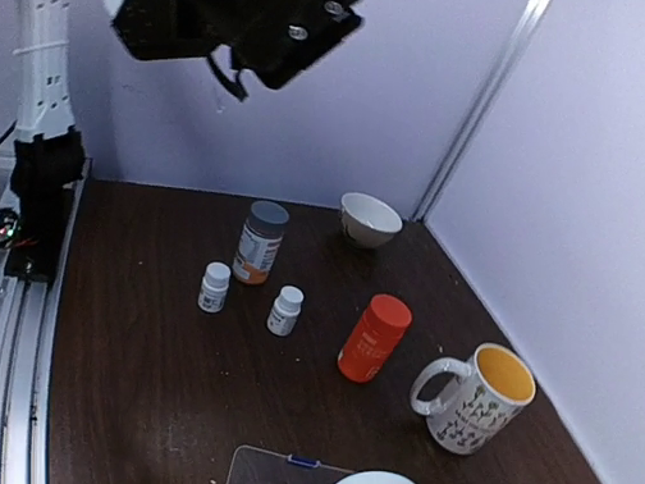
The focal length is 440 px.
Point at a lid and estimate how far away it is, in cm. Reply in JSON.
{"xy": [392, 314], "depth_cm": 48.7}
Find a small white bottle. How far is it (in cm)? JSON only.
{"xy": [283, 315], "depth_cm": 51.5}
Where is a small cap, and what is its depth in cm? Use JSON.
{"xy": [218, 273], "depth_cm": 49.0}
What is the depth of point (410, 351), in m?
0.62
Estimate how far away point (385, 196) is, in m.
0.97
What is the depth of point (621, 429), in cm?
58.4
